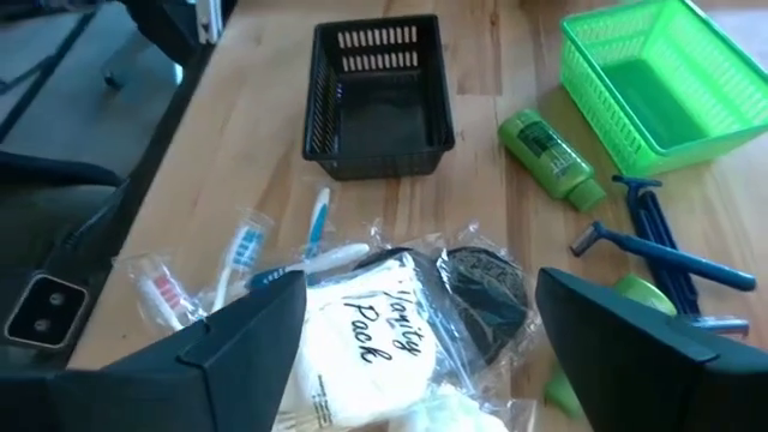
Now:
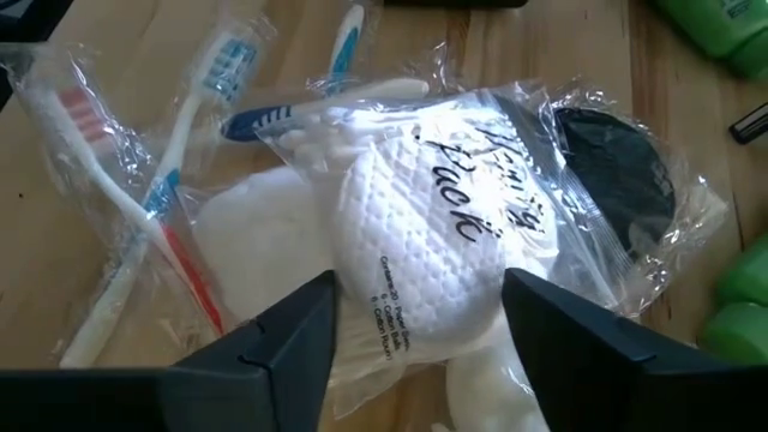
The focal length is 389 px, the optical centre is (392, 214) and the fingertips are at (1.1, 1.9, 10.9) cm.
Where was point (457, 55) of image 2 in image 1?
[393, 213]
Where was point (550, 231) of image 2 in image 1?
[426, 350]
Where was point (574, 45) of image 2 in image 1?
[468, 196]
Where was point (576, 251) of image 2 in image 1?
[448, 358]
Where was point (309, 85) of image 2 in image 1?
[295, 253]
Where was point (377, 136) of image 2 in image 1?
[320, 305]
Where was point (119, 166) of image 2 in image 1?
[188, 319]
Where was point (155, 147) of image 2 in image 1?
[207, 301]
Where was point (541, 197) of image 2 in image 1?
[424, 329]
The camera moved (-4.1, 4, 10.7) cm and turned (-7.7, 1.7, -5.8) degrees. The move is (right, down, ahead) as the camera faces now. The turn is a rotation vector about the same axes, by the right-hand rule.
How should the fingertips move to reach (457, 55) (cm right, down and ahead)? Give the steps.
Same point in image 1: (393, 213)
Lens distortion: small
Corrected for the turn = (393, 213) rotated by (7.7, -1.7, 5.8) degrees = (384, 160)
Parallax in y = 160 − 55 = 105 px
Pixels from centre = 160 − 214 = -54 px
Depth = (focal length × move down − pixels from centre × move ahead) / parallax = (389 × 4 − (-54) × 10.7) / 105 = (1556 − (-577.8)) / 105 = 2133.8 / 105 = 20.3 cm
Right of the camera = (x − centre x) × depth / focal length = (457 − 392) × 20.3 / 389 = 3.4 cm
Down from the camera = (y − centre y) × depth / focal length = (55 − 214) × 20.3 / 389 = -8.3 cm
From the fingertips = (right, down, depth) − fingertips = (3.4, -8.3, 20.3) − (1.1, 1.9, 10.9) = (2.3, -10.2, 9.4) cm
Between the fingers? no
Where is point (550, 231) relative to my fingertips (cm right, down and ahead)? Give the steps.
Same point in image 1: (426, 350)
Lens distortion: small
Corrected for the turn = (426, 350) rotated by (7.7, -1.7, 5.8) degrees = (403, 296)
Parallax in x = 403 − 550 = -147 px
Pixels from centre = 403 − 392 = 11 px
Depth = (focal length × move right − pixels from centre × move ahead) / parallax = (389 × (-4.1) − 11 × 10.7) / (-147) = (-1594.9 − 117.7) / (-147) = -1712.6 / (-147) = 11.7 cm
Right of the camera = (x − centre x) × depth / focal length = (550 − 392) × 11.7 / 389 = 4.8 cm
Down from the camera = (y − centre y) × depth / focal length = (231 − 214) × 11.7 / 389 = 0.5 cm
From the fingertips = (right, down, depth) − fingertips = (4.8, 0.5, 11.7) − (1.1, 1.9, 10.9) = (3.7, -1.4, 0.8) cm
Between the fingers? maybe
